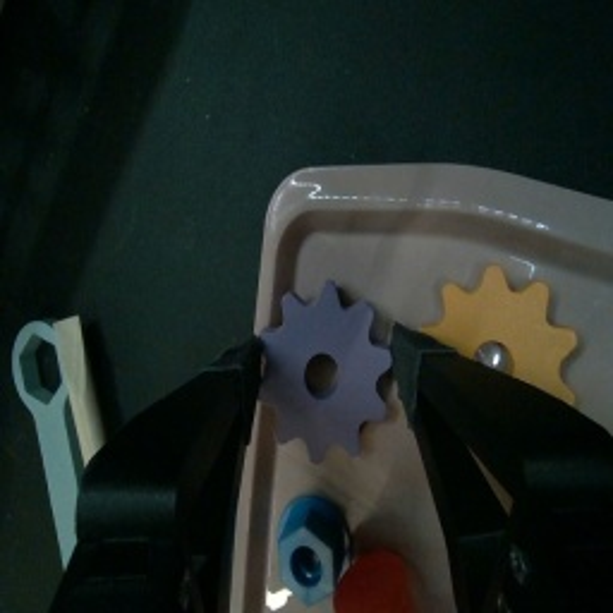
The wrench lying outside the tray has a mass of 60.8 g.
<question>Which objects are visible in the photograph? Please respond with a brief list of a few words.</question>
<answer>Gears, tray, wrench, wooden strip, hexagonal nut-like piece, round red object</answer>
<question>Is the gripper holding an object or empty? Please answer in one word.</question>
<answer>Holding</answer>
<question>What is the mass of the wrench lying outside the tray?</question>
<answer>The mass of the wrench is 60.8 g.</answer>
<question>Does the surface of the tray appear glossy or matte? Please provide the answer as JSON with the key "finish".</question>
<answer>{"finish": "glossy"}</answer>
<question>which one closer to camera, the spot at x=511, y=108 or the spot at x=214, y=73?</question>
<answer>The spot at x=511, y=108</answer>
<question>Depth estimate for the violet plastic gear at x=329, y=384, please.</question>
<answer>153 mm</answer>
<question>Between the yellow gear at x=506, y=331 and the flat white wrench at x=44, y=384, how much farther out is the latter?</question>
<answer>67 mm</answer>
